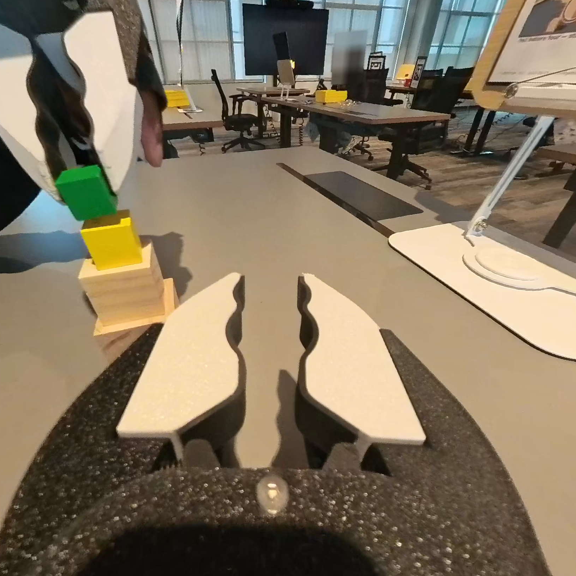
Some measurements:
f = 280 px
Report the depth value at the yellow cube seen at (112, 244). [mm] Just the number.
156

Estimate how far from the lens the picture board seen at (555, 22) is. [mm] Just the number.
298

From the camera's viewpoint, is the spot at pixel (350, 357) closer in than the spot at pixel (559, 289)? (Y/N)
Y.

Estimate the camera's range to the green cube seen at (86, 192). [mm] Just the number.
136

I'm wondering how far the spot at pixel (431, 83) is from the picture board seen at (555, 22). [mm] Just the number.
4464

